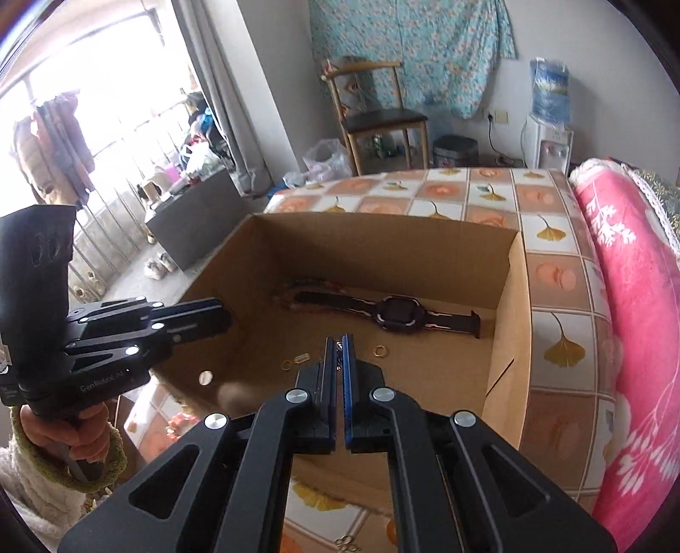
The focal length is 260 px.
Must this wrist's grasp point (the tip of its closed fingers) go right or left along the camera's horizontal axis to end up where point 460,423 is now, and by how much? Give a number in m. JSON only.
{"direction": "right", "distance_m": 0.036}

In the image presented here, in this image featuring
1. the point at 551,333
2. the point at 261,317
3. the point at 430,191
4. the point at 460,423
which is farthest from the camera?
the point at 430,191

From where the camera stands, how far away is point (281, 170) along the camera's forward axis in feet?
5.461

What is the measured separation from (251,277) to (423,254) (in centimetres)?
21.2

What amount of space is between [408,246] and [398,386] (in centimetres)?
14.2

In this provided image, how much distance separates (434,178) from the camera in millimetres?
504

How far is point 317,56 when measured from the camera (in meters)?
1.376

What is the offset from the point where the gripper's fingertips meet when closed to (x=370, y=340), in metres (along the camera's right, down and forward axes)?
(0.036, 0.029, 0.154)

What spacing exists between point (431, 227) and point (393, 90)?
173.7 cm

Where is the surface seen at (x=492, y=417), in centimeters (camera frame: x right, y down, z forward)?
(12.0, 10.6, 15.6)

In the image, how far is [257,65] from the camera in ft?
3.522

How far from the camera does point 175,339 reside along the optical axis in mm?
130

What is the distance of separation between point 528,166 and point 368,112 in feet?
3.626

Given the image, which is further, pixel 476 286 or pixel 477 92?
pixel 477 92

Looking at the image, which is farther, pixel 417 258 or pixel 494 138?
pixel 494 138

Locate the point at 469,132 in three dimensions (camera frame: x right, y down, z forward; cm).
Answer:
(90.5, -101.6, 140.0)

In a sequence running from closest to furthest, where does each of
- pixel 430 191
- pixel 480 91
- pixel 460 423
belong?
pixel 460 423 → pixel 430 191 → pixel 480 91

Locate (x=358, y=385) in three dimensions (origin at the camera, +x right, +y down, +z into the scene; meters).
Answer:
(0.008, 0.038, 0.089)

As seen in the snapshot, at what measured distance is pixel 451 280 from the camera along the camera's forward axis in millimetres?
260

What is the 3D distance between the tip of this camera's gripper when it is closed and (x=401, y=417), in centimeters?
6.4

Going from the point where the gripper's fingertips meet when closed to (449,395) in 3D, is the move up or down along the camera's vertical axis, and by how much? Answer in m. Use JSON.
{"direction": "down", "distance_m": 0.073}

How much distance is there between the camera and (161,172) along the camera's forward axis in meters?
1.379

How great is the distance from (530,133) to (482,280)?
164.4cm

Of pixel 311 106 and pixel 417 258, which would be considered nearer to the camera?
pixel 417 258

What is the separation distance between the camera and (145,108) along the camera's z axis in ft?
5.064

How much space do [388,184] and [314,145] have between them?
1364 mm

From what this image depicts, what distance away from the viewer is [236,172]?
1655 millimetres
